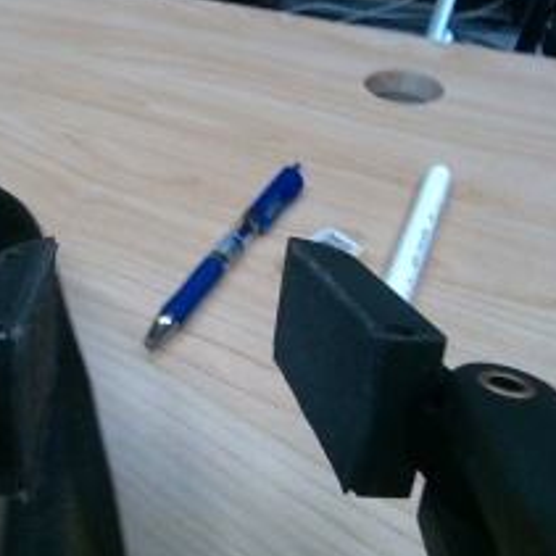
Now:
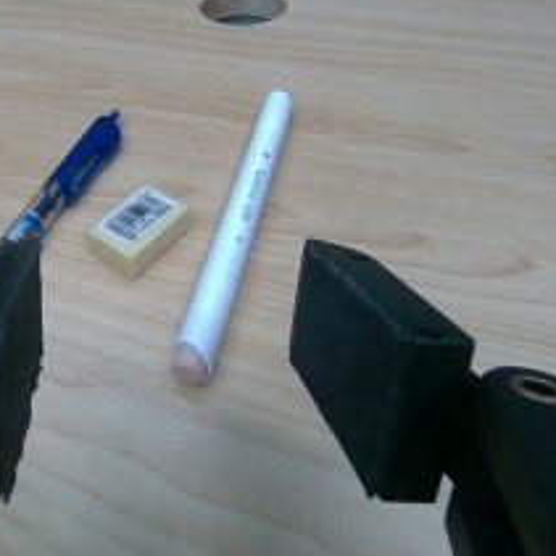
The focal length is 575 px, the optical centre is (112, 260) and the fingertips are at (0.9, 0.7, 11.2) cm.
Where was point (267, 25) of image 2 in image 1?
[426, 106]
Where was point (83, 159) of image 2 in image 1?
[273, 198]
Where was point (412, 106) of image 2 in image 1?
out of view
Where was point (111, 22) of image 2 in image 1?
[286, 86]
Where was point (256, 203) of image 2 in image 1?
[422, 254]
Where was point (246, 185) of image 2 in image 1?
[413, 239]
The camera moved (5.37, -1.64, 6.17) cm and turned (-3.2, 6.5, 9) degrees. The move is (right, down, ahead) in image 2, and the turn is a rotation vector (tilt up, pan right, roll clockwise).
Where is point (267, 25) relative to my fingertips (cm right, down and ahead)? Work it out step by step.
Match in image 1: (426, 106)
Lens distortion: small
With the camera's turn undone = (426, 106) rotated by (3.2, -6.5, -9) degrees = (322, 39)
Parallax in x = 322 - 267 = 55 px
Pixels from centre = 322 - 112 = 210 px
Depth = (focal length * move right - pixels from centre * move ahead) / parallax = (575 * 5.37 - 210 * 6.17) / 55 = (3087.75 - 1295.7) / 55 = 1792.05 / 55 = 32.6 cm
Right of the camera = (x - centre x) * depth / focal length = (267 - 112) * 32.6 / 575 = 8.8 cm
Down from the camera = (y - centre y) * depth / focal length = (25 - 260) * 32.6 / 575 = -13.3 cm
From the fingertips = (right, down, depth) - fingertips = (8.8, -13.3, 32.6) - (0.9, 0.7, 11.2) = (7.9, -14.0, 21.4) cm
Between the fingers? no
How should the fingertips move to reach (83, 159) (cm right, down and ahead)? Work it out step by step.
Match in image 1: (273, 198)
Lens distortion: small
With the camera's turn undone = (273, 198) rotated by (3.2, -6.5, -9) degrees = (192, 148)
Parallax in x = 192 - 83 = 109 px
Pixels from centre = 192 - 112 = 80 px
Depth = (focal length * move right - pixels from centre * move ahead) / parallax = (575 * 5.37 - 80 * 6.17) / 109 = (3087.75 - 493.6) / 109 = 2594.15 / 109 = 23.8 cm
Right of the camera = (x - centre x) * depth / focal length = (83 - 112) * 23.8 / 575 = -1.2 cm
Down from the camera = (y - centre y) * depth / focal length = (159 - 260) * 23.8 / 575 = -4.2 cm
From the fingertips = (right, down, depth) - fingertips = (-1.2, -4.2, 23.8) - (0.9, 0.7, 11.2) = (-2.1, -4.9, 12.6) cm
Between the fingers? no
